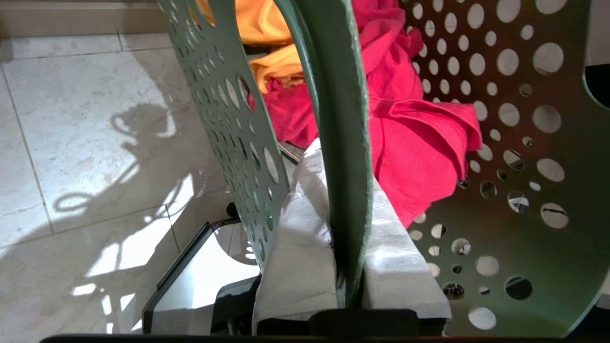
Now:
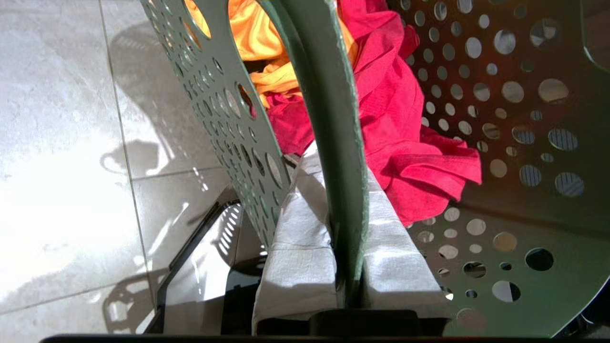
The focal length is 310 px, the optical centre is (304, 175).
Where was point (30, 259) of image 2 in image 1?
out of view
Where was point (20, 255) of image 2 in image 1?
out of view
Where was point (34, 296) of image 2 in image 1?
out of view
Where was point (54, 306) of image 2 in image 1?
out of view
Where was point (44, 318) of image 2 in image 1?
out of view
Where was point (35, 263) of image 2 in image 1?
out of view
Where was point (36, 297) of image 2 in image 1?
out of view
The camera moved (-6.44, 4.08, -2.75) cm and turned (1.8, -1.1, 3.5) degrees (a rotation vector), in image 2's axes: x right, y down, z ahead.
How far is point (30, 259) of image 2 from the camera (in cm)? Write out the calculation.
Same point in image 1: out of view, so can't triangulate
Depth ≈ 60.4 cm
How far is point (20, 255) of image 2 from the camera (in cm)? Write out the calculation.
Same point in image 1: out of view, so can't triangulate
Depth ≈ 59.7 cm
